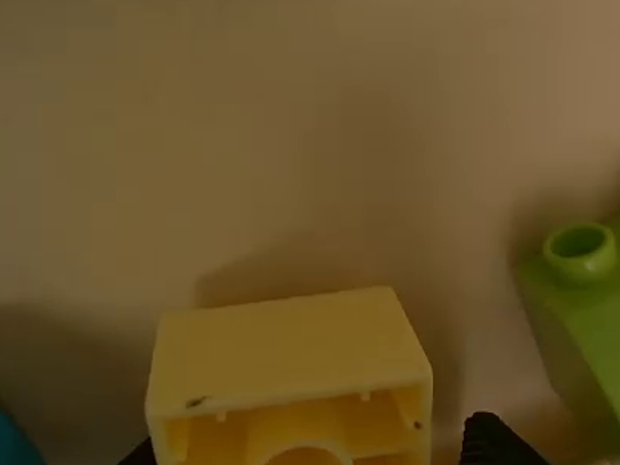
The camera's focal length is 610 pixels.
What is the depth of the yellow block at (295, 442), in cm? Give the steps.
True size ≈ 3.2 cm
Edge pixels: (153, 442), (430, 442)
Apparent size = 430 - 153 = 277 px
Depth = focal length · true size / apparent size = 610 · 3.2 / 277 = 7.0 cm
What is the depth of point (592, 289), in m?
0.08
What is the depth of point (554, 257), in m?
0.08
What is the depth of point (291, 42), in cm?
7.4
